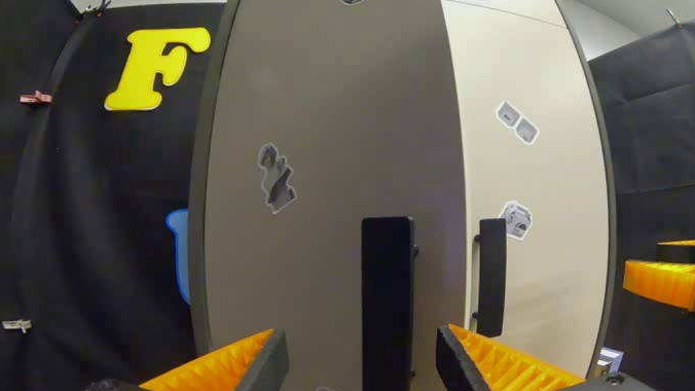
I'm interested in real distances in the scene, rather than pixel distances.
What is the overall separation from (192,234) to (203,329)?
122mm

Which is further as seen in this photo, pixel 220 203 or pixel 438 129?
pixel 220 203

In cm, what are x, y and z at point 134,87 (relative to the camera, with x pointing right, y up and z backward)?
(-63.3, 34.6, -77.3)

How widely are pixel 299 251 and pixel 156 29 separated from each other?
1.046 m

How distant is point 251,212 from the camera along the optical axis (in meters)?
0.291

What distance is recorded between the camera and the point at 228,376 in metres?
0.103

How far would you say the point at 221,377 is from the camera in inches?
3.96

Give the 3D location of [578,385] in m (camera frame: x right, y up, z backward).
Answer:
(0.072, -0.071, -0.068)

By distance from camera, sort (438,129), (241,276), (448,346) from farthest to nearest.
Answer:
(241,276), (438,129), (448,346)

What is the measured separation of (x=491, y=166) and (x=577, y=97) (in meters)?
0.200

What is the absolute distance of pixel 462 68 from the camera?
35.8 centimetres

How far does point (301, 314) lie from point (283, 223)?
3.41 inches

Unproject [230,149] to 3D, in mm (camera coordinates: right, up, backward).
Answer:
(-119, 52, -317)

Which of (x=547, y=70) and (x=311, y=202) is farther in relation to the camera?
(x=547, y=70)

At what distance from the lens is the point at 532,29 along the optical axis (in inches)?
14.86

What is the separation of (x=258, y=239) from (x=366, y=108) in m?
0.158

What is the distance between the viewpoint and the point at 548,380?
8.2 cm

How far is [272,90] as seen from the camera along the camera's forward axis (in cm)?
29.0

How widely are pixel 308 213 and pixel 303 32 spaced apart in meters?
0.193

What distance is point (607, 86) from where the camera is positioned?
3.165 ft

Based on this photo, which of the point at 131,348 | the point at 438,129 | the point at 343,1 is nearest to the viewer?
the point at 438,129

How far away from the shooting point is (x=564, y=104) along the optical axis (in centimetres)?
36.1

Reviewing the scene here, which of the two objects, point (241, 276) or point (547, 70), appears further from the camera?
point (547, 70)
